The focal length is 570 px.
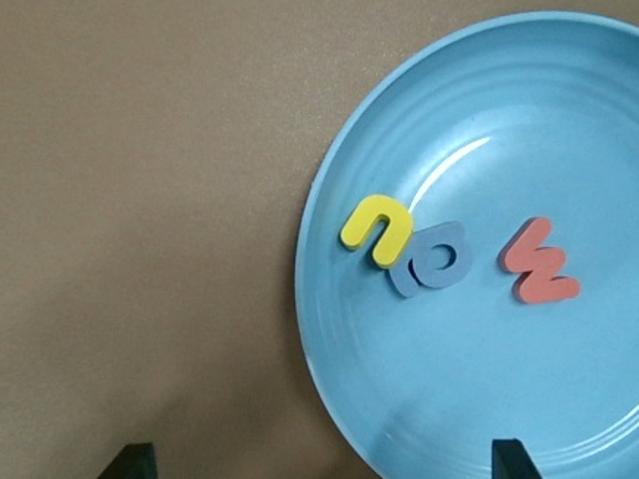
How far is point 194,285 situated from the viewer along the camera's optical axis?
0.223 m

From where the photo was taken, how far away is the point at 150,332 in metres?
0.224

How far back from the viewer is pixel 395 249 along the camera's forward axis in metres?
0.210

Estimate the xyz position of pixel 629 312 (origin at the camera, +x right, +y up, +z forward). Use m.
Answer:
(0.130, -0.031, 0.228)

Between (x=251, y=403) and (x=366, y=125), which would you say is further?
(x=251, y=403)

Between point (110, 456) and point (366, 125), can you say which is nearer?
point (366, 125)

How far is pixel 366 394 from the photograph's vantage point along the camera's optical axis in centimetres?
21.6

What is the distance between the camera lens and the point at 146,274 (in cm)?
22.2

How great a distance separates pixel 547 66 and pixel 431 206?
71 mm

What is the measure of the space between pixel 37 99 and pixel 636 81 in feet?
0.751

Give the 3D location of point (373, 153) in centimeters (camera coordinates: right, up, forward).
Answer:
(2.1, 3.3, 21.5)

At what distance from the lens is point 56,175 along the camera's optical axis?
218 mm

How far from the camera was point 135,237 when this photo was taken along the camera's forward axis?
0.221 metres

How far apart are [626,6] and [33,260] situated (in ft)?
0.843

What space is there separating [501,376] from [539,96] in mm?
114

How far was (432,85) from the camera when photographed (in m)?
0.211

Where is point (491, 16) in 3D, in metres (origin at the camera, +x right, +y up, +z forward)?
(0.069, 0.090, 0.224)

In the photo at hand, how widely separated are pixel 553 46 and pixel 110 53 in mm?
167

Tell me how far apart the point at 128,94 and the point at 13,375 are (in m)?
0.114

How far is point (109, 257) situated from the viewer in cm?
22.1
